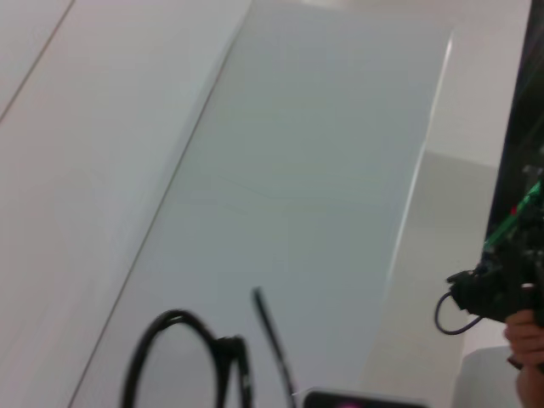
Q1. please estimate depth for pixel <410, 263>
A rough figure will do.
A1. 1798 mm

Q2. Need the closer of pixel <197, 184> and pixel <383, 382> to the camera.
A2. pixel <197, 184>

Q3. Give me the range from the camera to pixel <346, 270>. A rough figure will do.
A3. 797 mm

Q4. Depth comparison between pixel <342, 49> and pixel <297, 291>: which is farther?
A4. pixel <342, 49>

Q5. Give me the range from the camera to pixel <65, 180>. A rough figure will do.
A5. 601 mm

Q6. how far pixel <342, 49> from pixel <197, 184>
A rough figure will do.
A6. 376 mm

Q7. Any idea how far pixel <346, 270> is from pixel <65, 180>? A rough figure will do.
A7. 425 mm

